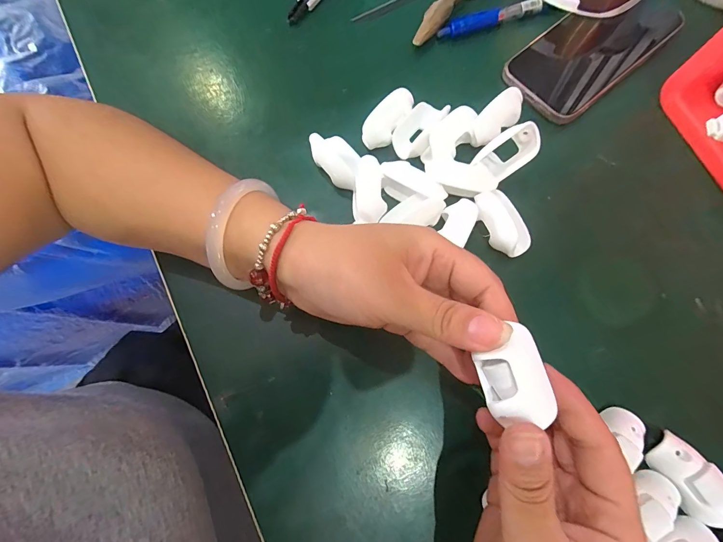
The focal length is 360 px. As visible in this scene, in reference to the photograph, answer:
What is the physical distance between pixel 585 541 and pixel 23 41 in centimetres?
55.2

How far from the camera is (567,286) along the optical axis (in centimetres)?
25.9

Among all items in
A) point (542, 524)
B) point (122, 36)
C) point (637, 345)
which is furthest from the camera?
point (122, 36)

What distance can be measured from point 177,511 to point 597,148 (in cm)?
37.8

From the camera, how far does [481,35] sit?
1.042 ft

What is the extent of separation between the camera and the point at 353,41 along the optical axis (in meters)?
0.322

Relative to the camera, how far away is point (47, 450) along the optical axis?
0.157m

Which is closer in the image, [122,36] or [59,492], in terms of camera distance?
[59,492]

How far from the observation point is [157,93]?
31.9 centimetres

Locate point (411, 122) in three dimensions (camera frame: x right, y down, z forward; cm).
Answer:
(3.8, -11.4, 27.3)

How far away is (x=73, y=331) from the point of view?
19.60 inches

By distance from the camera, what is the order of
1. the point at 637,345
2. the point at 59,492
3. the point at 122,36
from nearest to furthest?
the point at 59,492, the point at 637,345, the point at 122,36

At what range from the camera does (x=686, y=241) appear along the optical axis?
0.861 ft

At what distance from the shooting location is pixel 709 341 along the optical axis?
0.798 feet

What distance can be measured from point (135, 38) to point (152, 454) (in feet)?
1.157

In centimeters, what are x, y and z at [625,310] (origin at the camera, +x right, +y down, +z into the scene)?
(18.7, 2.8, 25.3)

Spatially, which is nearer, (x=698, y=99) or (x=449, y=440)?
(x=449, y=440)

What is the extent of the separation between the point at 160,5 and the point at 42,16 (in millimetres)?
123

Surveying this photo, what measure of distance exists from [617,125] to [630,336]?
169 mm

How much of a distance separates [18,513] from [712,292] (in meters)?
0.414

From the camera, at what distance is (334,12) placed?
1.078ft

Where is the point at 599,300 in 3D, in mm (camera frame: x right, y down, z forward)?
(171, 21, 256)
